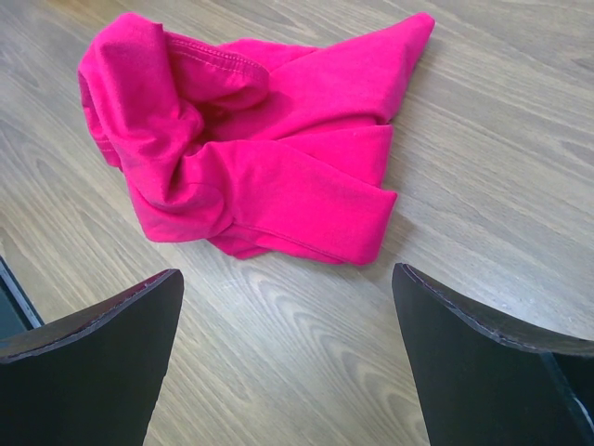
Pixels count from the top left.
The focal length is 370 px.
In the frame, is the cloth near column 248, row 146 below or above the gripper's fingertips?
In the frame, the cloth near column 248, row 146 is above the gripper's fingertips.
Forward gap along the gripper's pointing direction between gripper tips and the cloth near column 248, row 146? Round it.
Roughly 13 cm.
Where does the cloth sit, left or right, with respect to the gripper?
For the cloth, it's left.
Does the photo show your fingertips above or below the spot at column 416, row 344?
The fingertips appear above the spot at column 416, row 344 in the photo.
